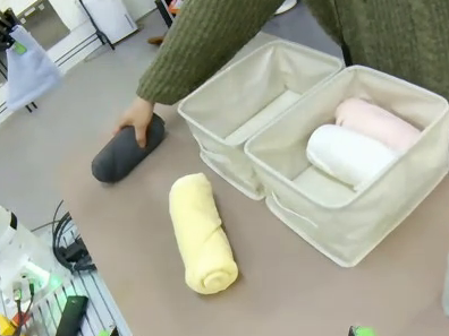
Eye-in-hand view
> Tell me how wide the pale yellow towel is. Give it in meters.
roughly 0.078 m
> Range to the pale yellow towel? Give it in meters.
Its depth is about 0.626 m.
